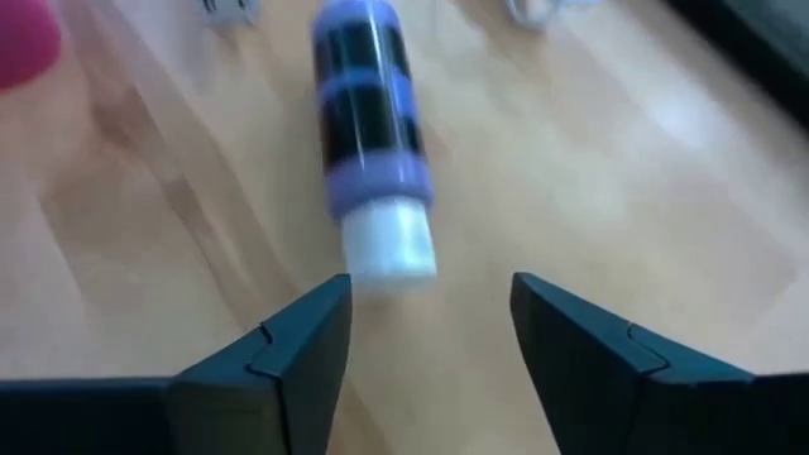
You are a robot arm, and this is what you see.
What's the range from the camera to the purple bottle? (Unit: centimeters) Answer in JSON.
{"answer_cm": 11.9}
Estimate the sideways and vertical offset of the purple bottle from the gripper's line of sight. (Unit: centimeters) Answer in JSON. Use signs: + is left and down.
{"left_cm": 2.1, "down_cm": -3.7}
